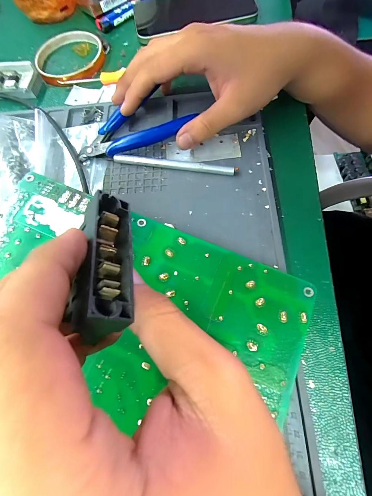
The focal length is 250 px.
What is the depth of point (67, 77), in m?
0.287
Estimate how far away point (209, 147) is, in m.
0.232
